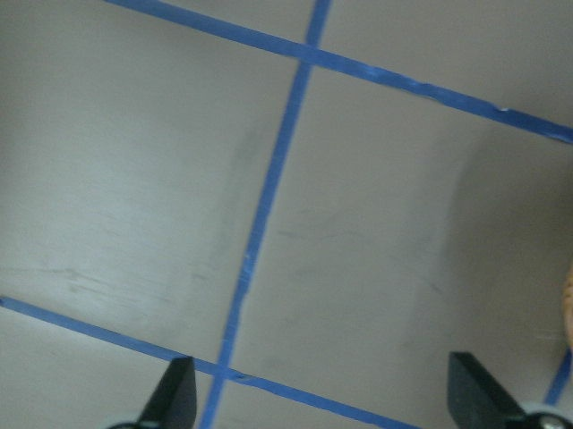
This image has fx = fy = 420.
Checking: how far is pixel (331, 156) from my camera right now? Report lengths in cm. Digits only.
28.1
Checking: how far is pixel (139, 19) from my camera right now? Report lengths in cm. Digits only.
27.4
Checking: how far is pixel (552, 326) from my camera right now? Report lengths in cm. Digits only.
29.0
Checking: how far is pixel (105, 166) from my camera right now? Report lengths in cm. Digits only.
29.6
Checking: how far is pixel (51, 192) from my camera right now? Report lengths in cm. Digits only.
30.3
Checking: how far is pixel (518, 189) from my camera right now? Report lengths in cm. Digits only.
27.4
